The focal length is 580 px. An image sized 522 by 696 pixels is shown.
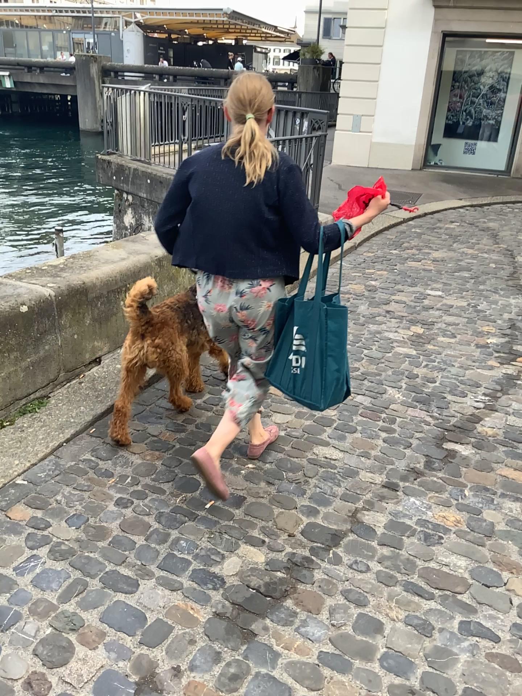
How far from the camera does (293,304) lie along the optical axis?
2.01 m

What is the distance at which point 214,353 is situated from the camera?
7.68ft

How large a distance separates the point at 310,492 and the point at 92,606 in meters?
0.92

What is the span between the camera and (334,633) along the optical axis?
5.65 feet

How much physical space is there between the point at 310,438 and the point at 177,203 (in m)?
1.25

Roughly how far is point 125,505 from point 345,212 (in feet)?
4.54

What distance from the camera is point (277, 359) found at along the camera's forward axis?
2.13 meters

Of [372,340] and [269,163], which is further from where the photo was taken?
[372,340]

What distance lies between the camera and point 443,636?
1718 mm

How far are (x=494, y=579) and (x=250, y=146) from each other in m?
1.63

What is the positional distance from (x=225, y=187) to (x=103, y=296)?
1.54 m

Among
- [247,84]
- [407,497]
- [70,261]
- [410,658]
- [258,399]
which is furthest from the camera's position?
[70,261]

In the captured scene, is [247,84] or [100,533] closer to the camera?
[247,84]

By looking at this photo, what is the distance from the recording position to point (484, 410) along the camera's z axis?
2916mm

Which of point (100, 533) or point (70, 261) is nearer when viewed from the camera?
point (100, 533)

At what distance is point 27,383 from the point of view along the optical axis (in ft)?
9.30

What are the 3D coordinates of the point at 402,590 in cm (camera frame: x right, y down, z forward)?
(46, 80, 187)

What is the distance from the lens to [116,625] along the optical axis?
1739mm

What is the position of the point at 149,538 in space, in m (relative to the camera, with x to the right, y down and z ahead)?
(-0.40, 0.71, 2.08)

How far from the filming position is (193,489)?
2.36m

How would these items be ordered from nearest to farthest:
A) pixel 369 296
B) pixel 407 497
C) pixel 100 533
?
pixel 100 533 → pixel 407 497 → pixel 369 296

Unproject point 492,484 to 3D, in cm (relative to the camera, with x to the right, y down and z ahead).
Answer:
(95, 59, 237)

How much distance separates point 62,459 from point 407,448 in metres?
1.53
